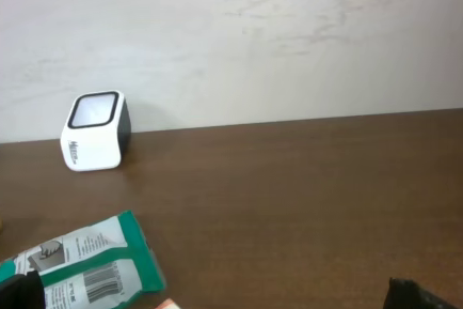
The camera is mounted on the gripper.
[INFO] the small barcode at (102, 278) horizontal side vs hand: left
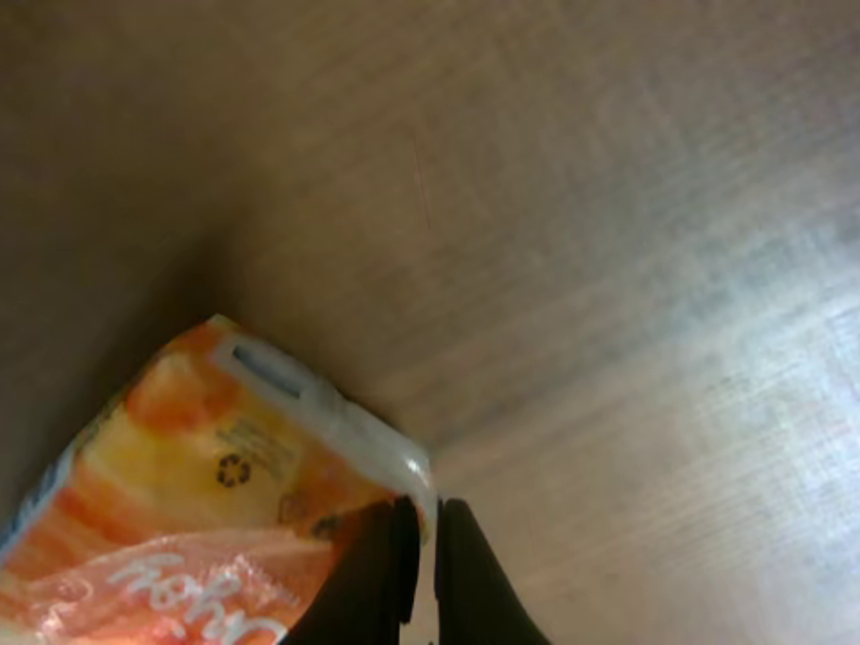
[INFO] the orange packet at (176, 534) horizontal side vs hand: left
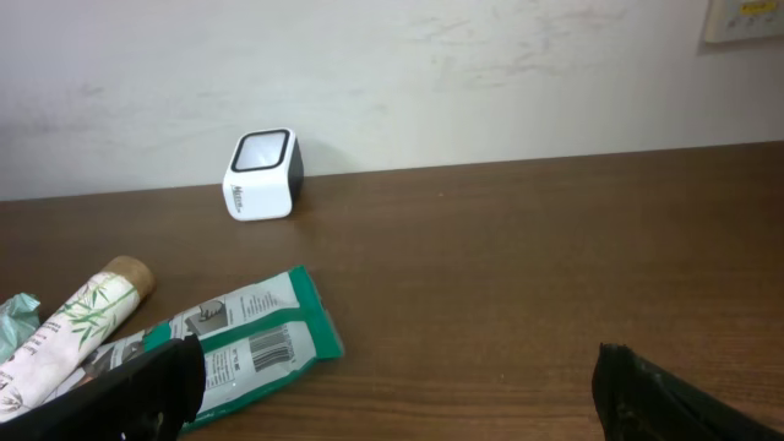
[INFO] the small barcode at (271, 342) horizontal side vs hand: left
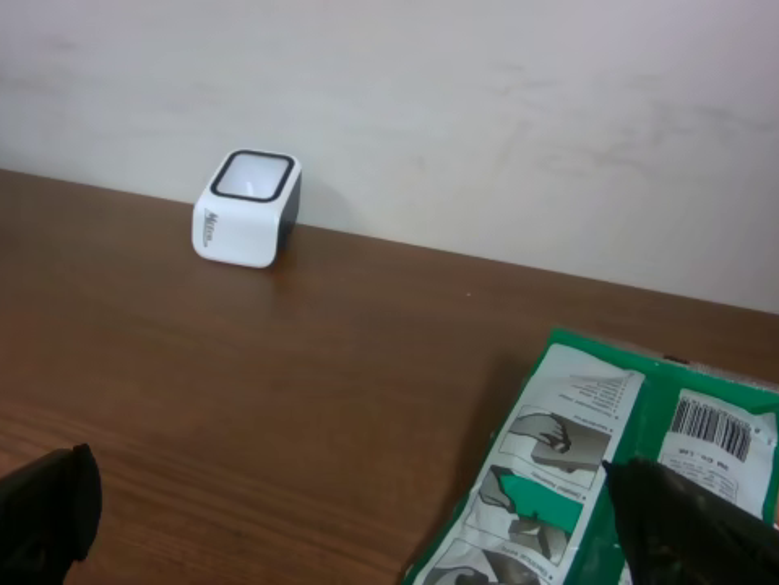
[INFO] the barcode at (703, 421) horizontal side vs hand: right
